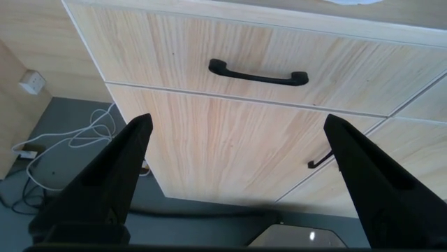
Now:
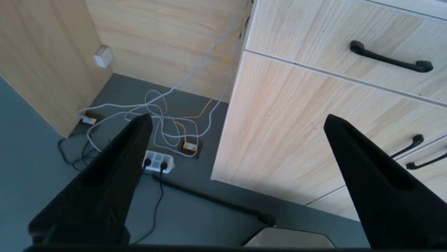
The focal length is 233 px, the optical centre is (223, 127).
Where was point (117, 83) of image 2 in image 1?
[58, 108]
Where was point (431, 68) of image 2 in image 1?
[307, 79]
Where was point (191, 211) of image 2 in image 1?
[148, 235]
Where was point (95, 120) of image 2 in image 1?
[35, 152]
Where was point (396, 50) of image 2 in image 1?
[263, 64]
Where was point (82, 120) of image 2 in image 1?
[21, 156]
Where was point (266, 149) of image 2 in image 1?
[197, 168]
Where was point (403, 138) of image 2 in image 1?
[323, 144]
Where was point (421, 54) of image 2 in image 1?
[291, 65]
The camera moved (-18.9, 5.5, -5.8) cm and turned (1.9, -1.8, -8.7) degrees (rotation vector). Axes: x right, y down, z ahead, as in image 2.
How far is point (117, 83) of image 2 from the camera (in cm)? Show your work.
In image 1: (58, 108)
Lens distortion: small
Corrected for the turn = (58, 108) rotated by (-1.9, 1.8, 8.7) degrees = (73, 92)
Shift in x = 73 − 117 = -44 px
Pixels from centre = 73 − 223 = -150 px
Depth = (focal length × move right − pixels from centre × move ahead) ÷ shift = (233 × (-18.9) − (-150) × (-5.8)) ÷ (-44) = (-4403.7 − 870) ÷ (-44) = -5273.7 ÷ (-44) = 119.9 cm
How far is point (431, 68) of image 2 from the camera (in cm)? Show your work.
In image 1: (307, 79)
Lens distortion: small
Corrected for the turn = (307, 79) rotated by (-1.9, 1.8, 8.7) degrees = (321, 100)
Shift in x = 321 − 431 = -110 px
Pixels from centre = 321 − 223 = 98 px
Depth = (focal length × move right − pixels from centre × move ahead) ÷ shift = (233 × (-18.9) − 98 × (-5.8)) ÷ (-110) = (-4403.7 − (-568.4)) ÷ (-110) = -3835.3 ÷ (-110) = 34.9 cm
